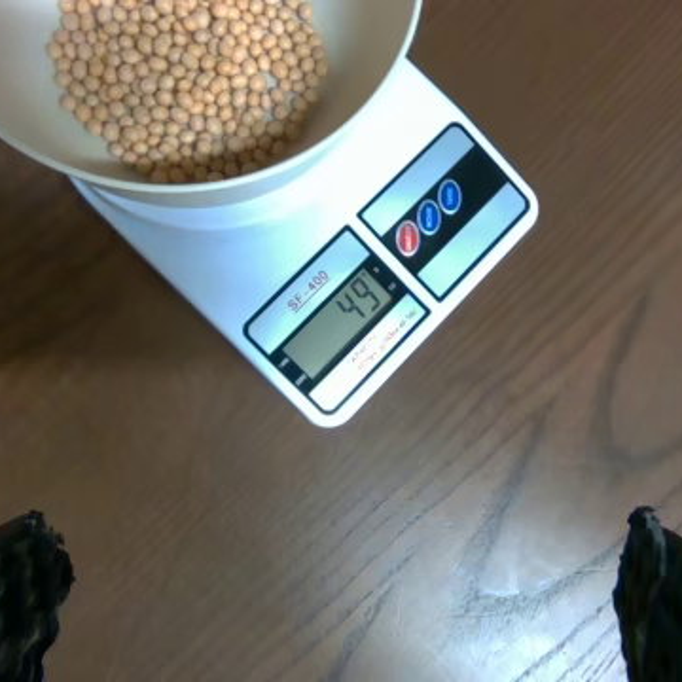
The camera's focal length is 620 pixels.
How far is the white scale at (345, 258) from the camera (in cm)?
28.7
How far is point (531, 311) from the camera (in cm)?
30.3
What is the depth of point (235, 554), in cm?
27.4
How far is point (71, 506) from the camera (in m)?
0.27
